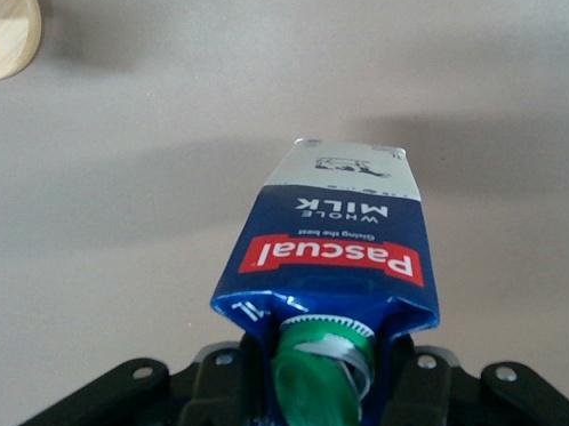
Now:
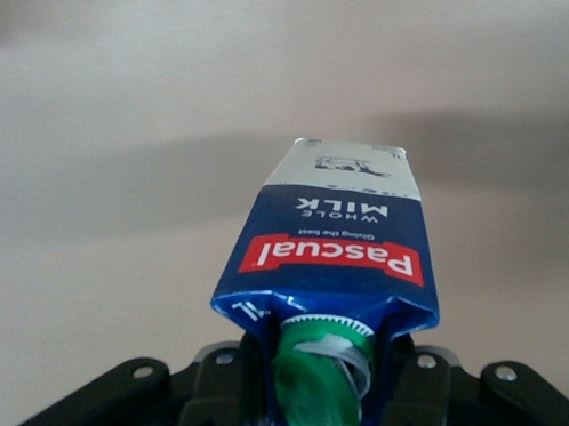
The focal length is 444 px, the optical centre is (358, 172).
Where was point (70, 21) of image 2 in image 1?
[198, 47]
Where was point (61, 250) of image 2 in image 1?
[170, 277]
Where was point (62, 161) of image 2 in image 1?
[178, 187]
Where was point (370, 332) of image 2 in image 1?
moved
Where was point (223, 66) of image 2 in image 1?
[349, 90]
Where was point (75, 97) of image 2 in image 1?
[197, 123]
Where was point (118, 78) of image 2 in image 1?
[242, 103]
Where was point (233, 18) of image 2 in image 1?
[362, 43]
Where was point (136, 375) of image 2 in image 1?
on the gripper
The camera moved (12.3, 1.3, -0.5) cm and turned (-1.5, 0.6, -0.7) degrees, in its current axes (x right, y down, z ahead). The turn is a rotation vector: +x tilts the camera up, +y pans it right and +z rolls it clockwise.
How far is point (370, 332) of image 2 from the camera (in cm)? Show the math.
Match in image 1: it moved, so can't triangulate
Depth by eye ≈ 12.6 cm
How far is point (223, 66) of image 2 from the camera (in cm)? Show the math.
Match in image 1: (349, 90)
Lens distortion: small
With the camera's turn undone = (349, 90) rotated by (1.5, -0.6, 0.7) degrees = (345, 78)
Shift in x = 345 − 223 = 122 px
Pixels from centre = 345 − 358 = -13 px
Depth = (focal length × move right − pixels from centre × move ahead) / shift = (444 × 12.3 − (-13) × (-0.5)) / 122 = (5461.2 − 6.5) / 122 = 5454.7 / 122 = 44.7 cm
